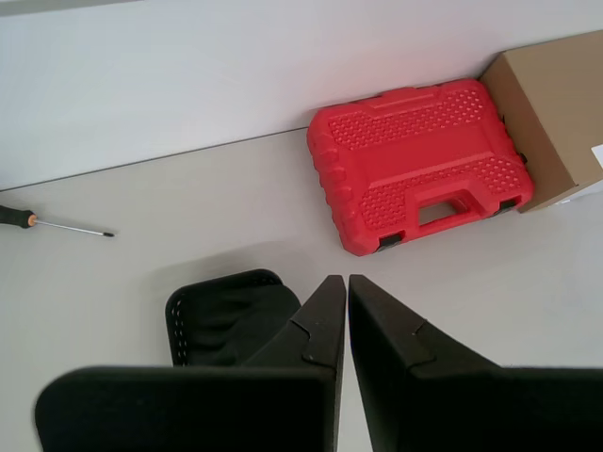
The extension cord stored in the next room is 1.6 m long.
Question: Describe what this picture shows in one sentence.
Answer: A dark gripper is held above a pale surface with a black container, a red plastic case, a screwdriver and a cardboard box on it.

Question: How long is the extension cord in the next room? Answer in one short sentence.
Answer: The extension cord is 1.6 m long.

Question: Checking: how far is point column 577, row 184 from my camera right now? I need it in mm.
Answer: 424 mm or so.

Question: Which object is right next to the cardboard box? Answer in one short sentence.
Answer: The red plastic case is right next to the cardboard box.

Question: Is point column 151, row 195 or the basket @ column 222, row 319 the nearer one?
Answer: The basket @ column 222, row 319 is closer to the camera.

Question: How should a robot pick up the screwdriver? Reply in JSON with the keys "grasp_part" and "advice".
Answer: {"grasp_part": "handle", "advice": "Close the gripper across the handle and keep the tip pointed away from people."}

